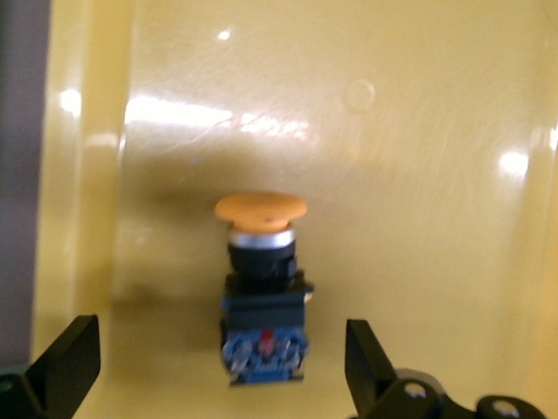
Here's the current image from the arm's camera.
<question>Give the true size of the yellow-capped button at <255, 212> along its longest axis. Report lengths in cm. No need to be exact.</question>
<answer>Looks like 4 cm.</answer>
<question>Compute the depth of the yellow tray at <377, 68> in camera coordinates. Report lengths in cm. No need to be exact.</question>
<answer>The depth is 20 cm.</answer>
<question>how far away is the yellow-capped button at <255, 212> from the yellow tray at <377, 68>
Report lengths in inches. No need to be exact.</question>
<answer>About 4 in, straight-line.</answer>
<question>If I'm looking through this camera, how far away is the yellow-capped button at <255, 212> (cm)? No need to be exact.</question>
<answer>Roughly 18 cm.</answer>
